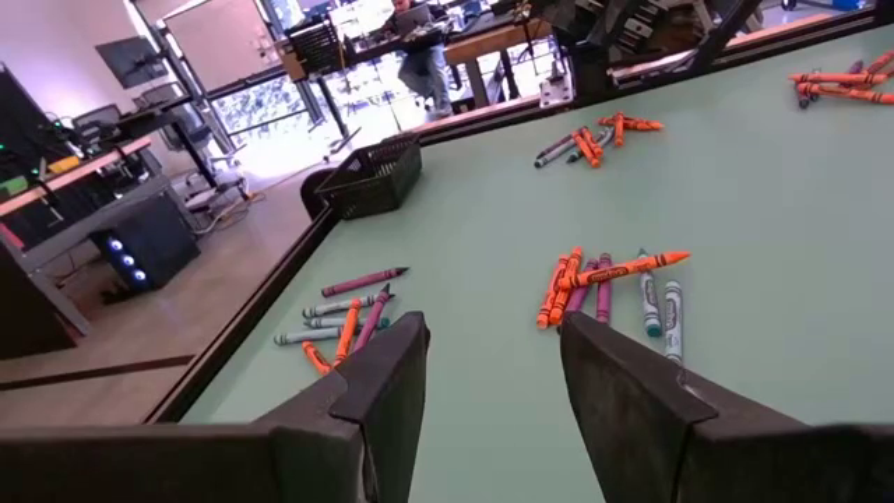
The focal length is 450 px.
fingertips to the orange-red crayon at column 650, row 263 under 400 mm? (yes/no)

yes

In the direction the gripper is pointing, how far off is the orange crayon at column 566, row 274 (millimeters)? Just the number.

224

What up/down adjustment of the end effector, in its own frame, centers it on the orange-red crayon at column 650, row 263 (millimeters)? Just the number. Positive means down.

58

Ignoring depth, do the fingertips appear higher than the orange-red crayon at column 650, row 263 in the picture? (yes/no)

no

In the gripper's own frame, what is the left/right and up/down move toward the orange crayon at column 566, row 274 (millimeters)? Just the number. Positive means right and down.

[77, 76]

